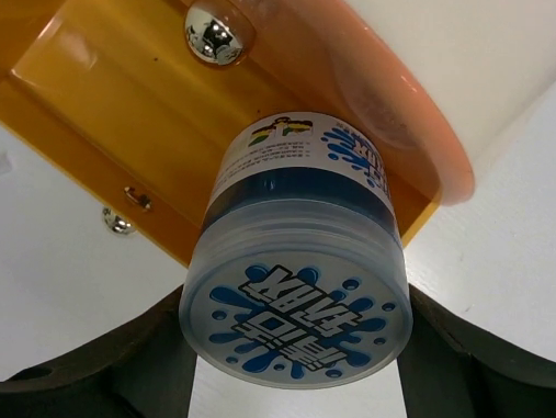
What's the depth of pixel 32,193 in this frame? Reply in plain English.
The distance between the camera and pixel 32,193 comes out to 355 mm.
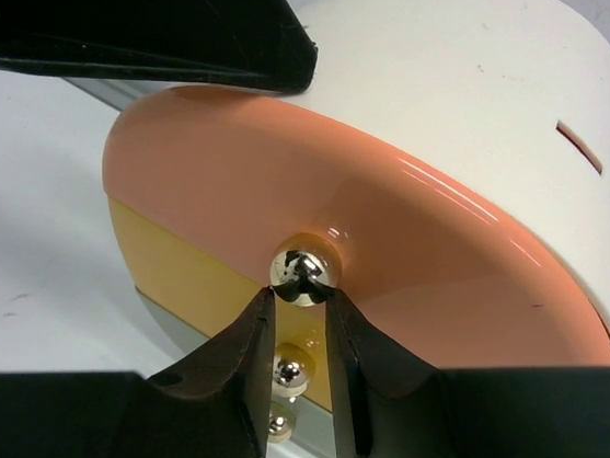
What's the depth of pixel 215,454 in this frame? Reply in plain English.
The distance between the camera and pixel 215,454 comes out to 57 mm.
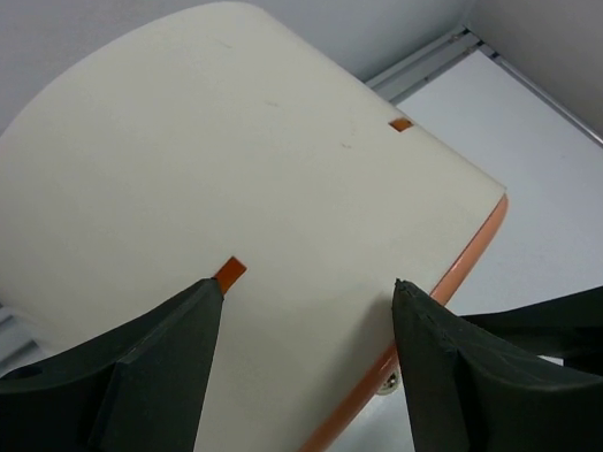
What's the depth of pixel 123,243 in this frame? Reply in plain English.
The distance between the camera and pixel 123,243 comes out to 161 mm.
